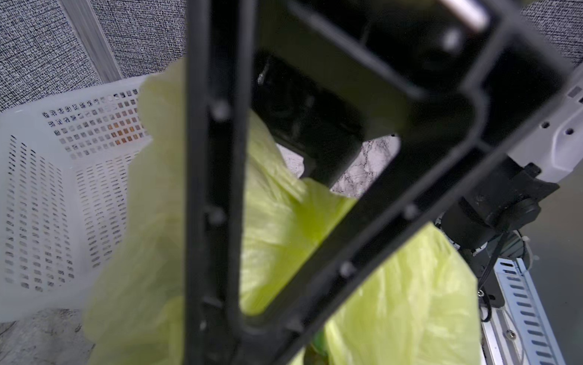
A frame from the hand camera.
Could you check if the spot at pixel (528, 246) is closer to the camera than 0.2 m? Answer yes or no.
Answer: No.
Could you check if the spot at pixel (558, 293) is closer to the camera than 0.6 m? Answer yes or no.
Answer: Yes.
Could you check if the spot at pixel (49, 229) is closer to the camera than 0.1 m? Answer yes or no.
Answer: No.
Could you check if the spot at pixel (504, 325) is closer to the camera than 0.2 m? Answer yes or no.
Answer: No.
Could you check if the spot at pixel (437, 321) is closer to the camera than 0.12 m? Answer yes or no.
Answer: Yes.
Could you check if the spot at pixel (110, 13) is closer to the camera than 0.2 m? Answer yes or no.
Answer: No.
